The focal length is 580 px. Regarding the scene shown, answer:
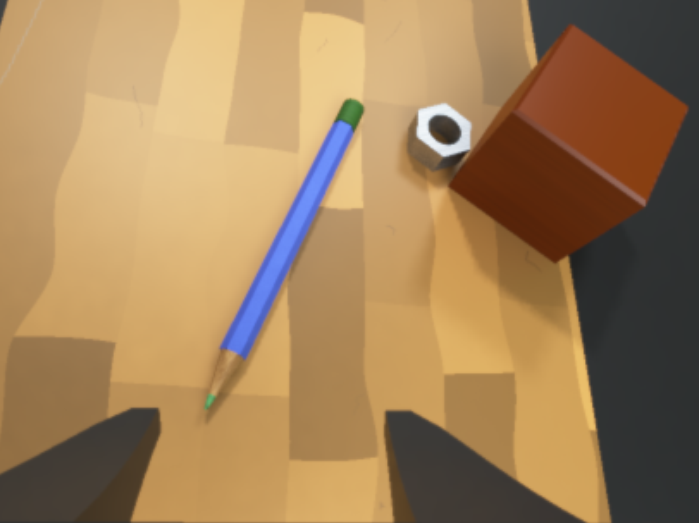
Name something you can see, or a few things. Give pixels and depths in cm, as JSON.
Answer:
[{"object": "cube", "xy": [572, 148], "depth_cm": 21.6}, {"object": "nut", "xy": [446, 129], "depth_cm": 27.6}, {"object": "pencil", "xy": [284, 248], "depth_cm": 22.7}]

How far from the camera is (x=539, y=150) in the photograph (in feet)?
0.73

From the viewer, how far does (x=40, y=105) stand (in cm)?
23.3

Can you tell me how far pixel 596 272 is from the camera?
0.902ft

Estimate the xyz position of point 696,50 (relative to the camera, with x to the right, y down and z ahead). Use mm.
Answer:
(213, -129, 358)

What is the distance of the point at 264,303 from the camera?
21.6 cm

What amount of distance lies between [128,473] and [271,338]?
0.12 m

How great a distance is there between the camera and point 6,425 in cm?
18.8

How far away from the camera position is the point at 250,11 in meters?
0.28

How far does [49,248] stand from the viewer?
0.698 feet

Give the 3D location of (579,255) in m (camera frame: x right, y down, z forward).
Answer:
(0.109, -0.003, 0.276)

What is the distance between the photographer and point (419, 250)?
0.25 meters
